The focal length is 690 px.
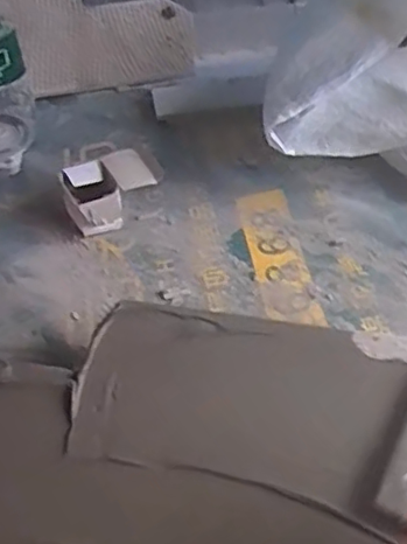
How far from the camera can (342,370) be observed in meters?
0.689

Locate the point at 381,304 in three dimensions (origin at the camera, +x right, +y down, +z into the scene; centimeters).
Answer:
(21.2, 3.8, 82.3)

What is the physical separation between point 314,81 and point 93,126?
1.127 ft

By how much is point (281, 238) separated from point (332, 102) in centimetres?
18.0

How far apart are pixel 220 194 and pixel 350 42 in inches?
9.90

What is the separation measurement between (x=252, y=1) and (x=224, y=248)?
0.459 meters

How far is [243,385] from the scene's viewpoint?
688mm

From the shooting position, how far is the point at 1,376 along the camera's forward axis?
0.694m

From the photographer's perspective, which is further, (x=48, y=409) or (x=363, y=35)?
(x=363, y=35)

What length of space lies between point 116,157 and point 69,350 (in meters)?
0.264

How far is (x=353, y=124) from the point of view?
2.824 ft

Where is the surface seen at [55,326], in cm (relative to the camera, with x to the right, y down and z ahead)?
(-17.1, 6.2, 80.2)

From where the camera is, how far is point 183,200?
932 mm

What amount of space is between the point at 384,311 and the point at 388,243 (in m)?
0.105

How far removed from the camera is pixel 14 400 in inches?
26.66

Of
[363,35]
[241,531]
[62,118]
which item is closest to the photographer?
[241,531]

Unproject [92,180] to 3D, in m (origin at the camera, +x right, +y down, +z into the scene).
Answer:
(-0.142, -0.118, 0.892)

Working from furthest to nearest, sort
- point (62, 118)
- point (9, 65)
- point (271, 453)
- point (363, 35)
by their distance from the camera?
point (62, 118), point (9, 65), point (363, 35), point (271, 453)

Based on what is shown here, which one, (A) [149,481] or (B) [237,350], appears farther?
(B) [237,350]

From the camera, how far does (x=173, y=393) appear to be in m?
0.685

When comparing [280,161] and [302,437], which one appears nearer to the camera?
[302,437]

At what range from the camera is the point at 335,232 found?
89.1 centimetres

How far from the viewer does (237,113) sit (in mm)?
1042
